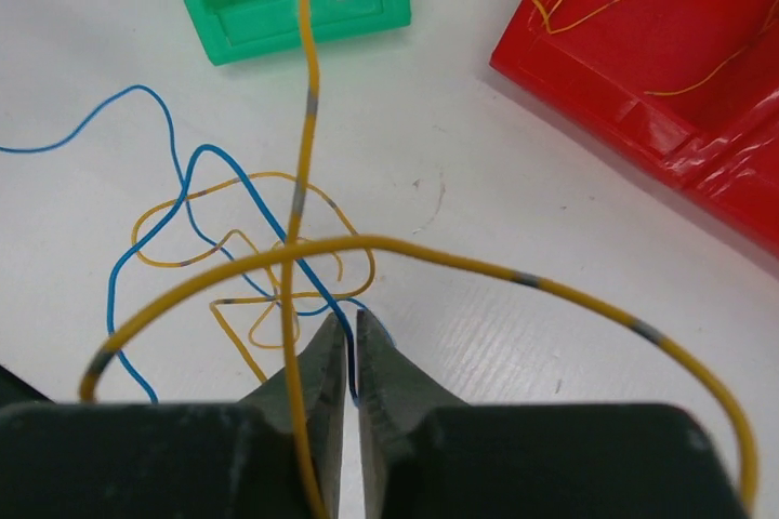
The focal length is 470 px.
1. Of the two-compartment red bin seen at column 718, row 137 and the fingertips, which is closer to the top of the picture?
the two-compartment red bin seen at column 718, row 137
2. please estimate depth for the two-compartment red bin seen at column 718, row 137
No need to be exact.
22 centimeters
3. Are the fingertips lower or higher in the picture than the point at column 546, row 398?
higher
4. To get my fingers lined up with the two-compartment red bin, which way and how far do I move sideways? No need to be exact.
17 centimeters to the right
